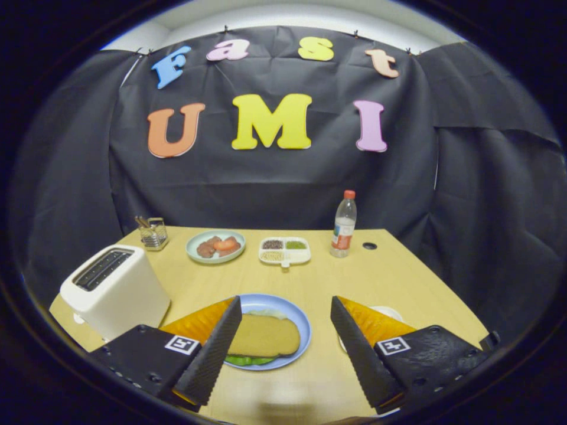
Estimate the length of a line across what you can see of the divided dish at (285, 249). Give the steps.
Real size ~ 16.7 cm
Opposite edges: (258, 252), (310, 252)
Apparent size = 310 - 258 = 52 px
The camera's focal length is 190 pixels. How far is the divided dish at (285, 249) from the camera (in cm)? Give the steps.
Depth = focal length * real size / apparent size = 190 * 16.7 / 52 = 61.0 cm
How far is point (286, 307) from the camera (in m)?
0.345
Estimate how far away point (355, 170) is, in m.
0.855
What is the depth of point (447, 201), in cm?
76.1
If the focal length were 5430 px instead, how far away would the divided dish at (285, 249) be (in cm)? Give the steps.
Depth = focal length * real size / apparent size = 5430 * 16.7 / 52 = 1743.9 cm
